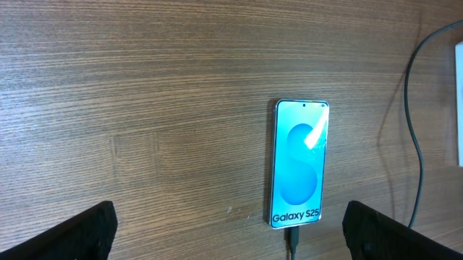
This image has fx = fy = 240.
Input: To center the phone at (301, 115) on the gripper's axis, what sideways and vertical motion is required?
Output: Right 3.0 inches, down 1.0 inches
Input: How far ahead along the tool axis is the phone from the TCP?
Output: Roughly 6.7 inches
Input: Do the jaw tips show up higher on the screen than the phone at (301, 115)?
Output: No
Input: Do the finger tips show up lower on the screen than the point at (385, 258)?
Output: No
